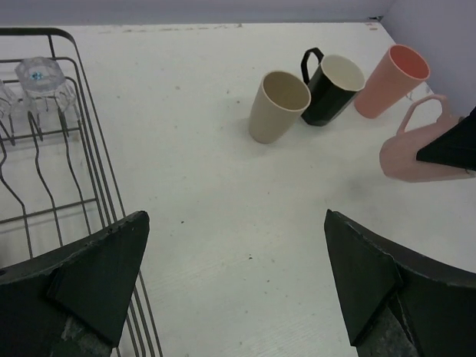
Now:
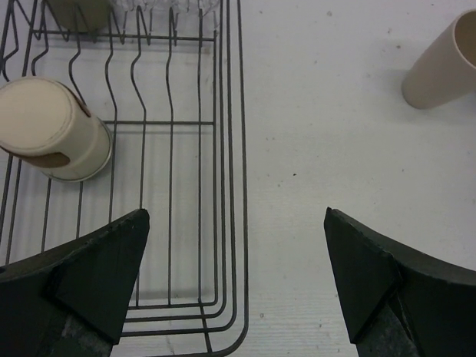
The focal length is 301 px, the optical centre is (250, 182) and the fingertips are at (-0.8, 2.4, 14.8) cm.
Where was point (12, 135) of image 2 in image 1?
out of view
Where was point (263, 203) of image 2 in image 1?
[161, 255]
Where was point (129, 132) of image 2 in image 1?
[9, 230]
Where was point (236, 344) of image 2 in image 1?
out of view
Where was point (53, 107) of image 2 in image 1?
out of view
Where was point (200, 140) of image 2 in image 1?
[87, 217]
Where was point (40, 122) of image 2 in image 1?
out of view
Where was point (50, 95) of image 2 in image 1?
out of view
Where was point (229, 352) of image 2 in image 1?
out of view
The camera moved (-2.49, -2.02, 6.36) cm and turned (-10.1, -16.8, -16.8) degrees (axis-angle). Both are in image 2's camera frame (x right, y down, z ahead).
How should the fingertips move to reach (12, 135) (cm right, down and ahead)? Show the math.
Same point in image 1: out of view, so can't triangulate
Estimated depth: about 22.0 cm
Right of the camera: about -17.7 cm
Down from the camera: about -3.5 cm
Offset = (right, down, depth) - fingertips = (-17.7, -3.5, 22.0) - (-0.8, 2.4, 14.8) = (-16.9, -5.9, 7.2) cm
If I closed now, would that point be between the fingertips? no
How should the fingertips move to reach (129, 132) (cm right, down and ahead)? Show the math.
Same point in image 1: (9, 230)
Lens distortion: small
Without the rotation = (9, 230) rotated by (10.1, 16.8, 16.8) degrees = (132, 125)
Disparity in y = 125 - 132 = -7 px, too small to triangulate
Estimated depth: about 34.1 cm
Right of the camera: about -13.9 cm
Down from the camera: about -5.8 cm
Offset = (right, down, depth) - fingertips = (-13.9, -5.8, 34.1) - (-0.8, 2.4, 14.8) = (-13.1, -8.2, 19.3) cm
If I closed now, would that point be between the fingertips? no
